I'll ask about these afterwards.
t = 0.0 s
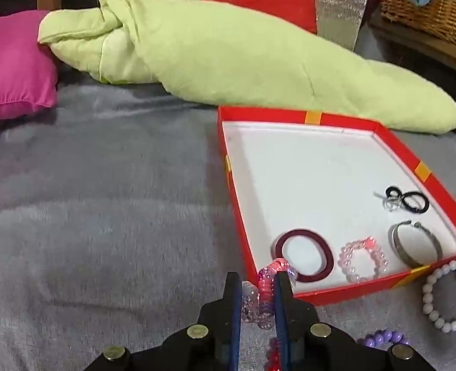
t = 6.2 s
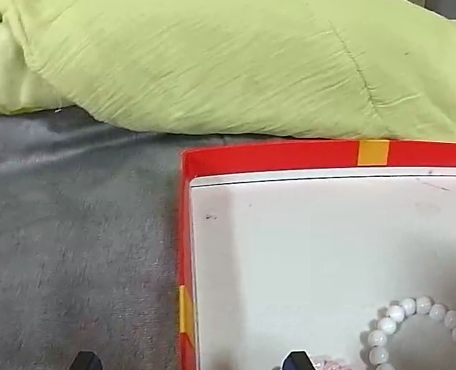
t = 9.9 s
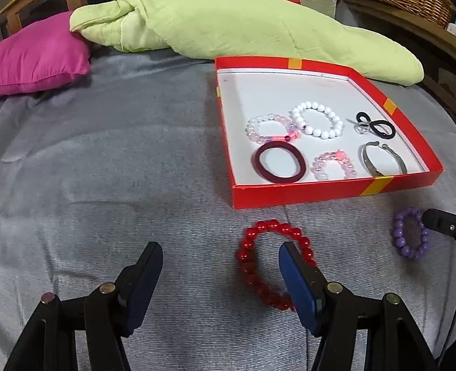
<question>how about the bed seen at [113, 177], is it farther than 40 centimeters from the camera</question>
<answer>no</answer>
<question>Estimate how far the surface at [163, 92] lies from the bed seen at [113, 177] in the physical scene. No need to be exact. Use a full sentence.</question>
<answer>The real-world distance between the bed seen at [113, 177] and the surface at [163, 92] is approximately 18 centimeters.</answer>
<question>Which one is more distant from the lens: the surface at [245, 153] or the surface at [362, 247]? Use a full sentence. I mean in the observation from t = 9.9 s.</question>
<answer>Of the pair the surface at [245, 153] and the surface at [362, 247], the one farther out is the surface at [245, 153].</answer>
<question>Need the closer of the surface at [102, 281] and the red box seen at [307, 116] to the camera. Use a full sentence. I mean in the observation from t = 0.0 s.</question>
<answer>For the surface at [102, 281] versus the red box seen at [307, 116], closer to the camera is the surface at [102, 281].</answer>
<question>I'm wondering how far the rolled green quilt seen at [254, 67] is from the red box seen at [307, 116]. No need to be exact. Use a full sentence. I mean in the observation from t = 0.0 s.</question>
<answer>Between the red box seen at [307, 116] and the rolled green quilt seen at [254, 67], the distance is 11 centimeters.</answer>
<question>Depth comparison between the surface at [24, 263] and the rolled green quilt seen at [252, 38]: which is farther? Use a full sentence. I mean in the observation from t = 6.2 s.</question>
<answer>Between the surface at [24, 263] and the rolled green quilt seen at [252, 38], the one lying at greater depth is the rolled green quilt seen at [252, 38].</answer>
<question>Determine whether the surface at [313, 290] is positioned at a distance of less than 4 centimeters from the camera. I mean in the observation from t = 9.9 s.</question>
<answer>no</answer>
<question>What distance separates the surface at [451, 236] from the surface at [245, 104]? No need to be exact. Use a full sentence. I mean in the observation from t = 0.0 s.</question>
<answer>Between the surface at [451, 236] and the surface at [245, 104], the distance is 35 centimeters.</answer>
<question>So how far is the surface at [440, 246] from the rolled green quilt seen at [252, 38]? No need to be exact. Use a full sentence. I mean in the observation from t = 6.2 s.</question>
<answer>As the crow flies, the surface at [440, 246] to the rolled green quilt seen at [252, 38] is 20 centimeters.</answer>
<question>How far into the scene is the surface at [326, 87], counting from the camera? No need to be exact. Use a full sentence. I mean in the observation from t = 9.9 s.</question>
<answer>The surface at [326, 87] lies at roughly 31 centimeters from the camera.</answer>
